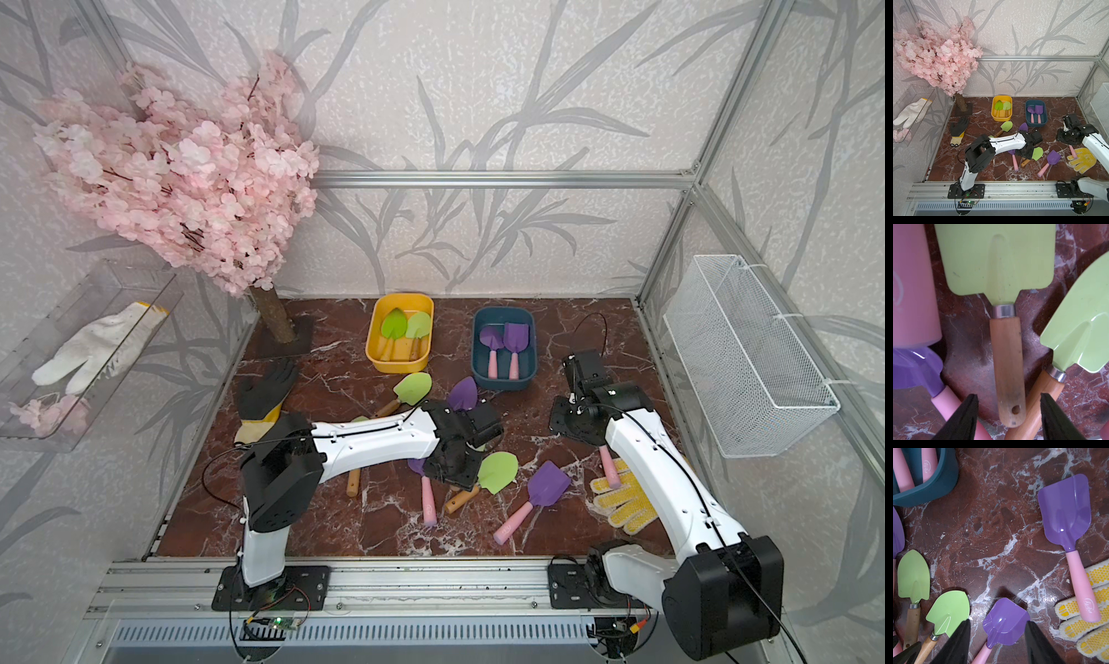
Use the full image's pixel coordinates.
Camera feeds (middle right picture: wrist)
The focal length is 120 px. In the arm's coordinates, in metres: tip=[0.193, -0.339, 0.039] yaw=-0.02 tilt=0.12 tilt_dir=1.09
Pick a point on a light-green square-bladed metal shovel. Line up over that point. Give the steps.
Light-green square-bladed metal shovel: at (1001, 261)
Where the gripper would land: (1008, 399)
Gap right in the picture ≈ -0.003 m
Gap up in the picture ≈ 0.094 m
Picture right, in the arm's axes = (cos(yaw), sin(yaw)) = (cos(-0.02), sin(-0.02)) = (1.000, -0.020)
Picture up, in the arm's axes = (-sin(yaw), cos(yaw)) = (0.020, 1.000)
Move = gap right × picture right + gap up × picture up = -0.003 × (1.000, -0.020) + 0.094 × (0.020, 1.000) = (-0.001, 0.094) m
New position = tip + move = (0.193, -0.339) + (-0.001, 0.094) = (0.192, -0.245) m
Length of the move = √((-0.001)² + 0.094²) = 0.094 m
Lined up before the move (within 0.02 m)? 0.094 ≥ 0.02, so no
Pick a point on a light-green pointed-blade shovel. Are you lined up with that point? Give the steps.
Light-green pointed-blade shovel: at (1102, 308)
Where the gripper would land: (1008, 399)
Gap right in the picture ≈ 0.078 m
Gap up in the picture ≈ 0.062 m
Picture right, in the arm's axes = (cos(yaw), sin(yaw)) = (cos(-0.02), sin(-0.02)) = (1.000, -0.020)
Picture up, in the arm's axes = (-sin(yaw), cos(yaw)) = (0.020, 1.000)
Move = gap right × picture right + gap up × picture up = 0.078 × (1.000, -0.020) + 0.062 × (0.020, 1.000) = (0.079, 0.060) m
New position = tip + move = (0.193, -0.339) + (0.079, 0.060) = (0.272, -0.279) m
Length of the move = √(0.079² + 0.060²) = 0.099 m
Lined up (within 0.02 m)? 0.099 ≥ 0.02, so no
